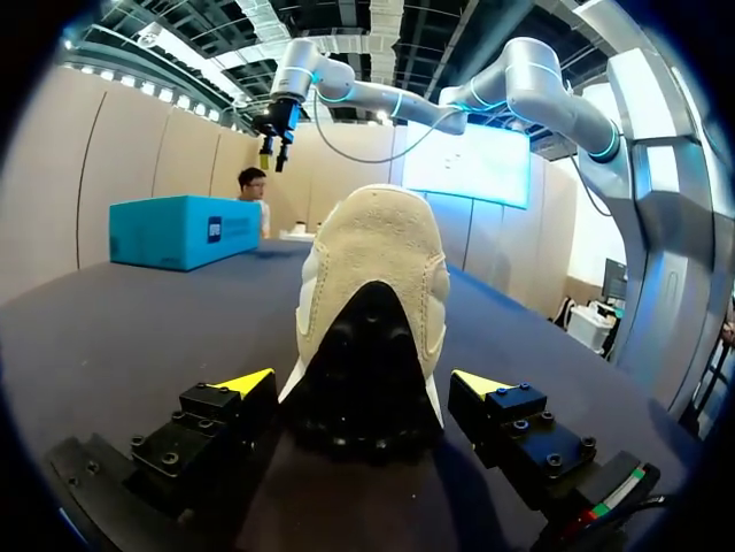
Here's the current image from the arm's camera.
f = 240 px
So which is further, the shoe seen at (373, 277) or the spot at pixel (277, 258)?
A: the shoe seen at (373, 277)
B: the spot at pixel (277, 258)
Answer:
B
Distance of the spot at pixel (416, 79) from the lens?
A: 3.573 m
B: 6.790 m
C: 12.902 m
D: 1.880 m
Answer:
A
In this image, is the spot at pixel (289, 268) over 1 m away from the camera?
A: Yes
B: No
Answer:
B
I need to know if the spot at pixel (461, 213) is closer than 1.3 m to the camera.
A: No
B: Yes
Answer:
A
If I drew a straight line from the shoe seen at (373, 277) to the spot at pixel (277, 258), how long would it be?
A: 1.798 m
B: 0.537 m
C: 0.982 m
Answer:
B
